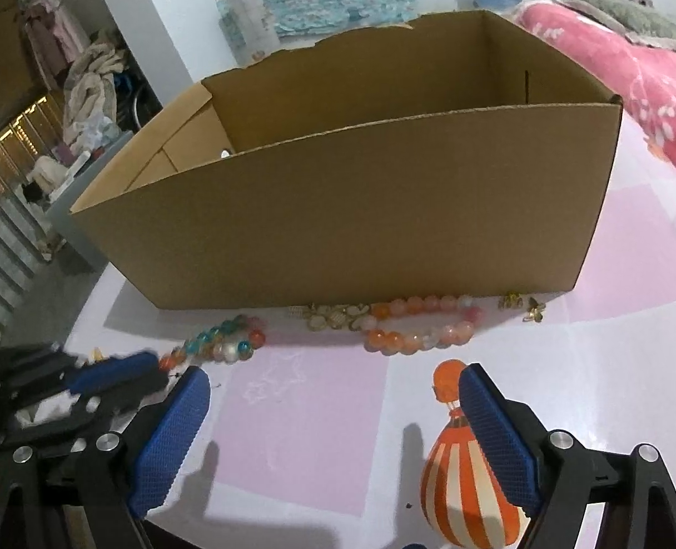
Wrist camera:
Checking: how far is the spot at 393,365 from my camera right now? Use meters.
0.176m
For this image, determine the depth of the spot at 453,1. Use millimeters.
1346mm
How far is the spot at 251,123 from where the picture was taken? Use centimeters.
31.6cm
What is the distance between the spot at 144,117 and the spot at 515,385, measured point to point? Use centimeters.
225.1cm
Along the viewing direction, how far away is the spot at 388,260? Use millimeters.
167mm
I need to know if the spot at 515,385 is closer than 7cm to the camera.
Nope
